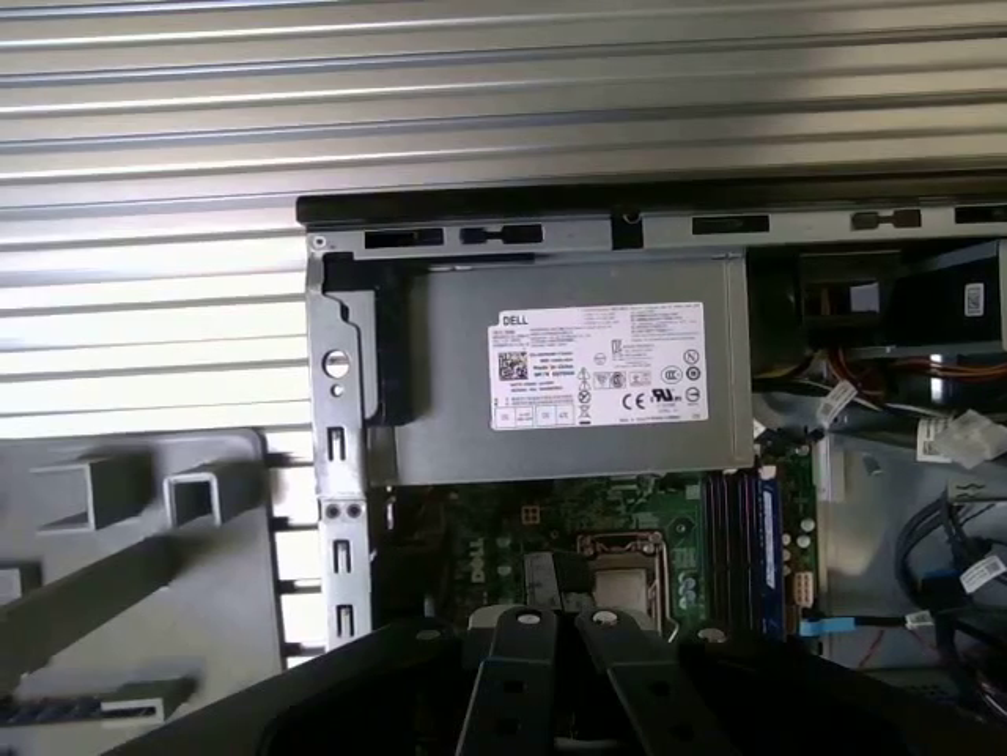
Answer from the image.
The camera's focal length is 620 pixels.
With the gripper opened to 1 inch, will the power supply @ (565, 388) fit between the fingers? no
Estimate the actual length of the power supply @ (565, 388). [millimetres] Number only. 121
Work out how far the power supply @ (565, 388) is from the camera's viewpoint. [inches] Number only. 8.8
